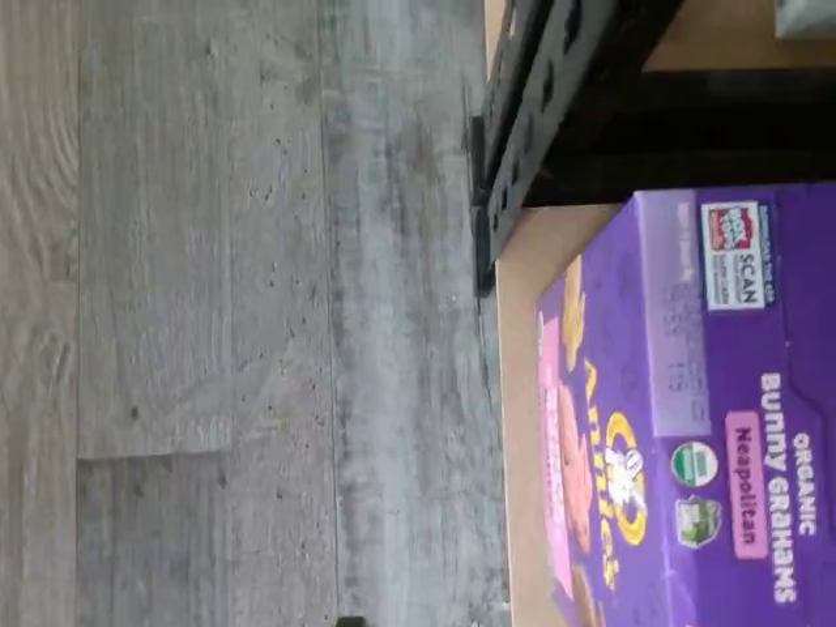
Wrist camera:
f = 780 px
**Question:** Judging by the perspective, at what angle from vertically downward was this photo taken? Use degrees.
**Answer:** 9

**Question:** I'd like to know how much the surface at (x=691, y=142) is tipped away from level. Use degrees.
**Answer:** 45

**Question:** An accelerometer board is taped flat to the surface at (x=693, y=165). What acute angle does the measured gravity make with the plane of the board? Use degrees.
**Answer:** 70

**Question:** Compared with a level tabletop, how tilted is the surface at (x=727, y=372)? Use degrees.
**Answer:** 6

